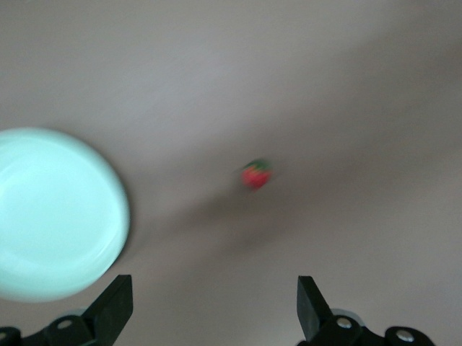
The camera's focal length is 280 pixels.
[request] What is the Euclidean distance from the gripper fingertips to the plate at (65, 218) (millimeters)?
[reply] 264 mm
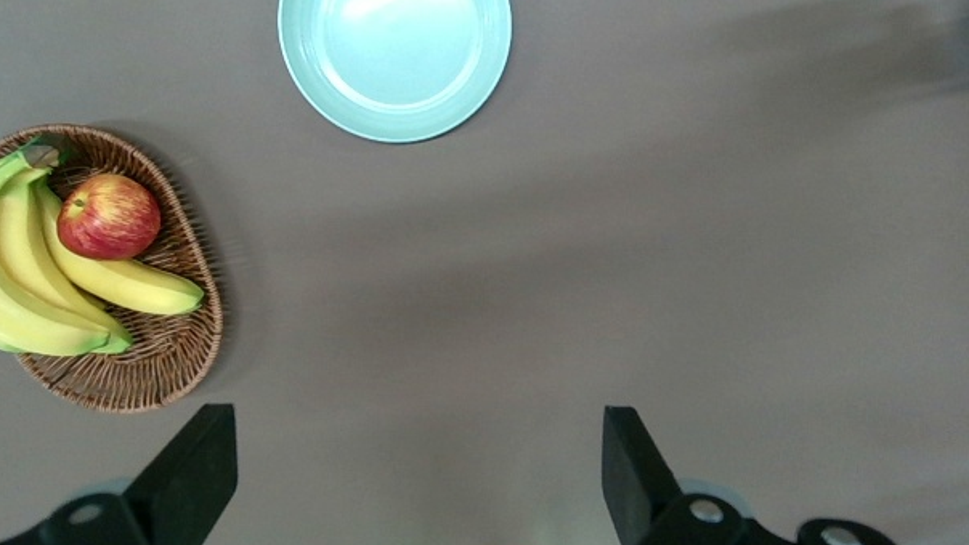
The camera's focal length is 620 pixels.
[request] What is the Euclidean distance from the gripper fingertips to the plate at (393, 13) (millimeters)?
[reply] 436 mm
